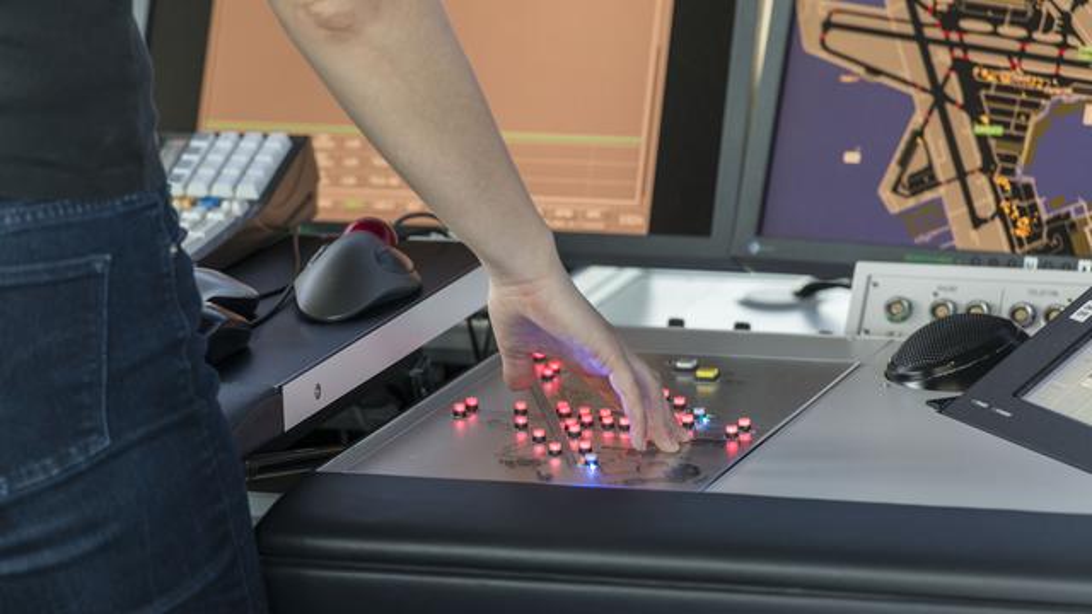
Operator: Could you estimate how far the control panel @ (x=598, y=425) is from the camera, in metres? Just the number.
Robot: 1.78
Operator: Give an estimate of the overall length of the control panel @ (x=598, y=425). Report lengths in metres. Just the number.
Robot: 0.46
